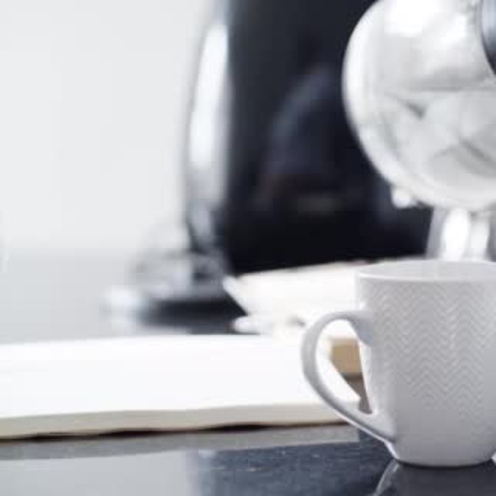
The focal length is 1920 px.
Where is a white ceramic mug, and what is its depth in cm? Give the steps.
Pixel: (434, 357)
Edges: (416, 464), (451, 262)
Size in the image = √((451 - 416)² + (464 - 262)²) = 205 px
True size ≈ 10.8 cm
Distance from the camera = focal length · true size / size in the image = 1920 · 10.8 / 205 = 101.2 cm
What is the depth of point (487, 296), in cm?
101.3
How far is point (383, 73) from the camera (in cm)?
139.0
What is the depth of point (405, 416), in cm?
101.2
